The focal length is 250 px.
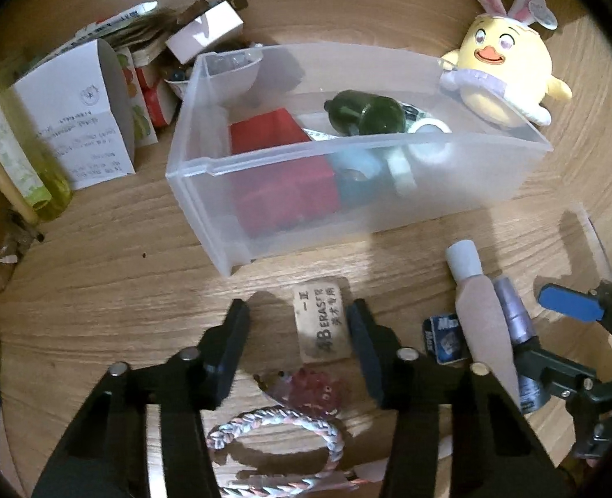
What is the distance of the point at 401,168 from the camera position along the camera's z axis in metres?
0.103

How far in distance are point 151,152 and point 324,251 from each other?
19.2 centimetres

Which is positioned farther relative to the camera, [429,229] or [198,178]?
[429,229]

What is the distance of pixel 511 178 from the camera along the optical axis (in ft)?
0.463

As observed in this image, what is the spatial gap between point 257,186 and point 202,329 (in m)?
0.081

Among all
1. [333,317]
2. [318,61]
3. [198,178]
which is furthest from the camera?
[318,61]

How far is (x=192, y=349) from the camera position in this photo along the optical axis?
0.249ft

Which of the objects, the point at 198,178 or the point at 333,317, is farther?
the point at 333,317

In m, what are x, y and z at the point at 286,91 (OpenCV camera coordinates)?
(-0.017, -0.143, 0.198)

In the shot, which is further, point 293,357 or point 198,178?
point 293,357

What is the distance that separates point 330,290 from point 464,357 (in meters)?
0.083

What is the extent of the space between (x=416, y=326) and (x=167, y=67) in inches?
11.84

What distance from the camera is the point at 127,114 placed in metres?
0.158

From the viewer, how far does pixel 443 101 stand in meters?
0.222

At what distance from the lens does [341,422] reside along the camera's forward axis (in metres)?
0.098

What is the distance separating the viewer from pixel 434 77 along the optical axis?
20.6 centimetres

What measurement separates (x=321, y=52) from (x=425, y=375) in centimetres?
23.5

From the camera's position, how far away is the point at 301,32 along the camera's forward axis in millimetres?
229

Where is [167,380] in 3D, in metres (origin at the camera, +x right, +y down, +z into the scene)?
(-0.042, 0.040, 0.061)

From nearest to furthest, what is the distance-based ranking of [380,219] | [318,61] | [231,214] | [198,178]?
[198,178], [231,214], [380,219], [318,61]

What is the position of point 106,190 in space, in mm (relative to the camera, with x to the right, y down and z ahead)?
(-182, -52, 172)

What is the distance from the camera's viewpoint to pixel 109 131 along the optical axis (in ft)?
0.464
